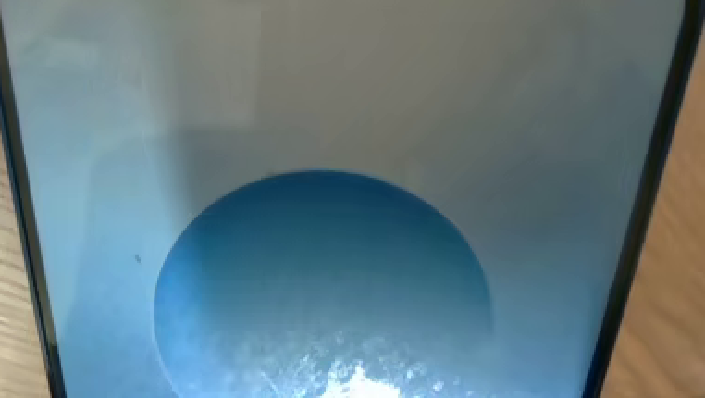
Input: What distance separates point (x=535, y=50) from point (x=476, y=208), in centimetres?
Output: About 1.8 centimetres apart.
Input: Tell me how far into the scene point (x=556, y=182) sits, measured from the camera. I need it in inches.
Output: I'd say 2.7 inches.
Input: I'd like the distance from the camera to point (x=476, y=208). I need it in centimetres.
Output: It's about 7.0 centimetres away.
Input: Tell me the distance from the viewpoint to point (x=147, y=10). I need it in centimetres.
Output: That's 6.4 centimetres.
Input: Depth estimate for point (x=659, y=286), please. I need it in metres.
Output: Point (x=659, y=286) sits about 0.320 metres away.
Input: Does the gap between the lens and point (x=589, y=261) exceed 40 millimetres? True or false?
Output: true
